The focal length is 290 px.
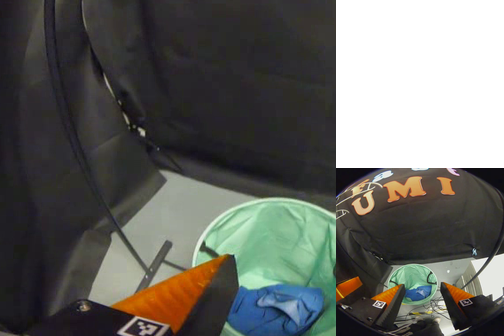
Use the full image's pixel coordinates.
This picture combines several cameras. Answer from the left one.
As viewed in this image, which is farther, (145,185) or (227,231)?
(145,185)

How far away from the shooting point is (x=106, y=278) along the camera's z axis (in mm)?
937

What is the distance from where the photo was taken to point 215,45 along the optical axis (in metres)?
0.763

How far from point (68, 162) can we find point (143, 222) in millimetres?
404

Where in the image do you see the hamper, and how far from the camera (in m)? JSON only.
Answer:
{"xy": [240, 231], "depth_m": 0.663}

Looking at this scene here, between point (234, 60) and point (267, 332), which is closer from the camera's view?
point (267, 332)

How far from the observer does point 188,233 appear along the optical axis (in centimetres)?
108.8

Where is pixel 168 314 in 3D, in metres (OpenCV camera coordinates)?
(-0.008, 0.065, 0.102)

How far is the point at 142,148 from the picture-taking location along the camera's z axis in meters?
1.197

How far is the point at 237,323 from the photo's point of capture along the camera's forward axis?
2.066ft

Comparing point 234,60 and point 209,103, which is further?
point 209,103

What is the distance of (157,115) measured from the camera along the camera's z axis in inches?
43.23

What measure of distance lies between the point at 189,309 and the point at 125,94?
3.224 feet

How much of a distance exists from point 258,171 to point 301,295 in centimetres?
62.9

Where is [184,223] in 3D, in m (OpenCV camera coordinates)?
(0.056, 0.249, 1.129)

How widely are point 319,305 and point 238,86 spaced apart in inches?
30.04

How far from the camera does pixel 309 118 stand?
2.673 ft

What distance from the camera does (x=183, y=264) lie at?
0.974 metres
